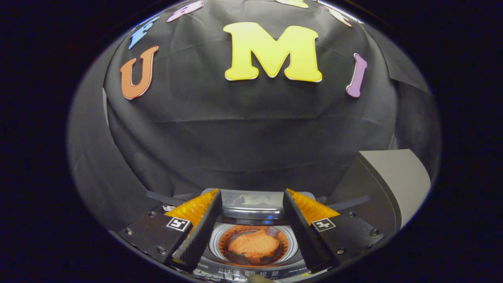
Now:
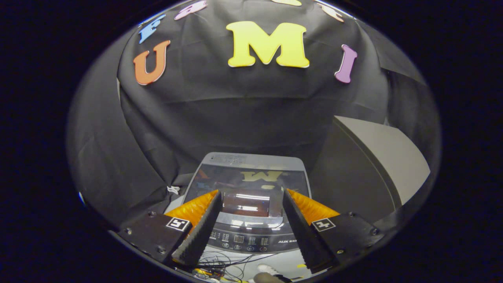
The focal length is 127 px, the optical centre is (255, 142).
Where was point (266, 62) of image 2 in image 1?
[272, 74]
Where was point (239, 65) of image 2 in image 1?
[238, 78]
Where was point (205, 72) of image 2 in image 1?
[197, 86]
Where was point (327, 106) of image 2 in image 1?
[335, 125]
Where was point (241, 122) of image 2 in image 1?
[241, 146]
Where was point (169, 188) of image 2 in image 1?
[165, 207]
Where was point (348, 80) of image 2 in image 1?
[358, 94]
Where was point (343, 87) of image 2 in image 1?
[352, 102]
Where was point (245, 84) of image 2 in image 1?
[246, 102]
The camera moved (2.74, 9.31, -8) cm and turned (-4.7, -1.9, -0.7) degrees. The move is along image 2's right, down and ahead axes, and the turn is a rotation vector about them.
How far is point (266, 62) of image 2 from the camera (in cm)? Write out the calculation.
Match in image 1: (272, 74)
Lens distortion: too large to triangulate
Estimated depth ≈ 44.1 cm
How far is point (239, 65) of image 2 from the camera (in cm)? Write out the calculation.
Match in image 1: (238, 78)
Lens distortion: too large to triangulate
Estimated depth ≈ 45.0 cm
